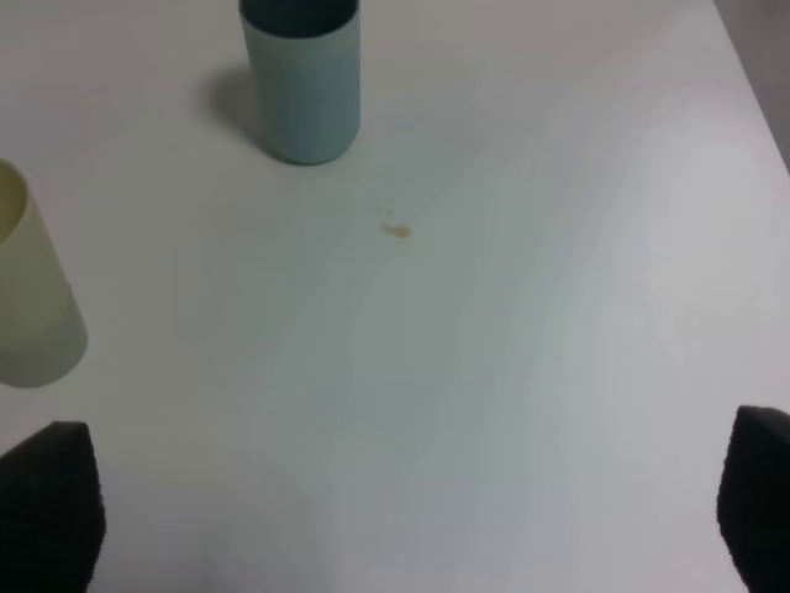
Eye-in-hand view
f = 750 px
the cup located at x=303, y=42 horizontal side vs hand ... Left.
fingertips to the cup located at x=303, y=42 along approach axis ... 336 millimeters.
